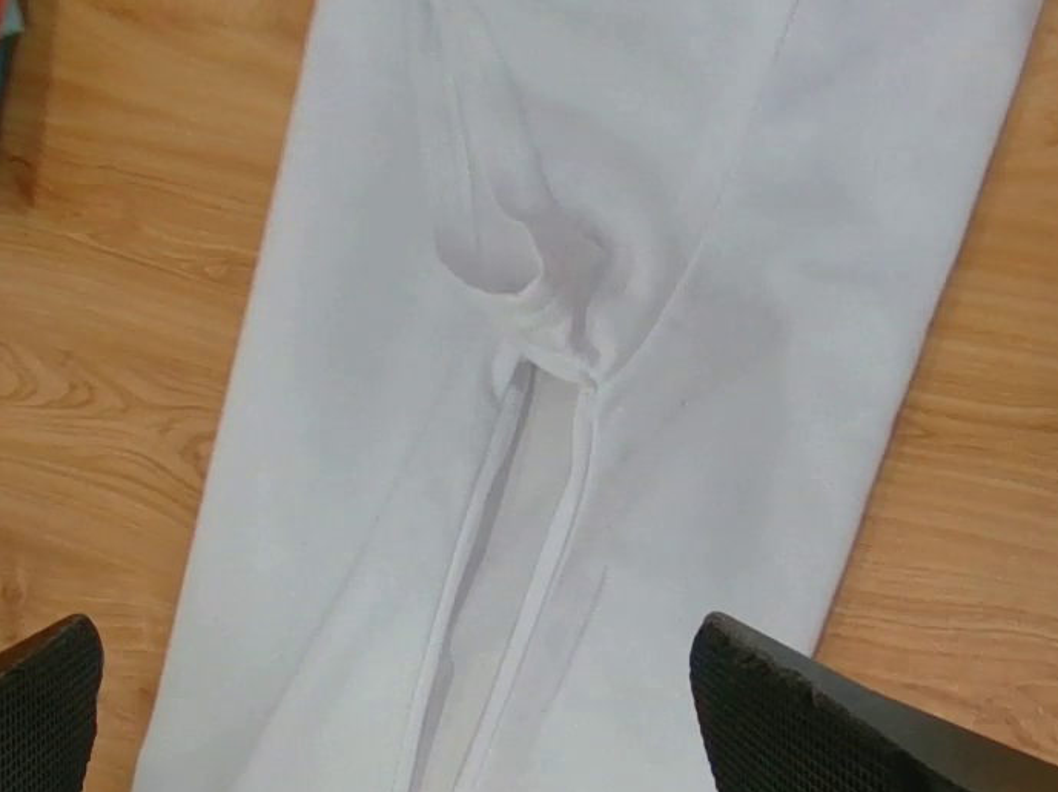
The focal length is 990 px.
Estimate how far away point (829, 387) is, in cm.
30.6
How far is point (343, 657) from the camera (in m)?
0.372
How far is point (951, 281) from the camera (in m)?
0.293
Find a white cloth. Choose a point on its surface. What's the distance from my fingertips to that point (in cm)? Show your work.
Where the fingertips would meet: pixel (400, 627), depth: about 14.9 cm
White cloth: pixel (633, 168), depth: about 32.3 cm
Ahead = object depth - fingertip depth = 32.3 - 14.9 = 17.4 cm
Right of the fingertips: about 7.5 cm
Down from the fingertips: about -13.0 cm
Distance = sqrt(ahead^2 + right^2 + down^2) = sqrt(17.4^2 + 7.5^2 + (-13.0)^2) = 23.0 cm
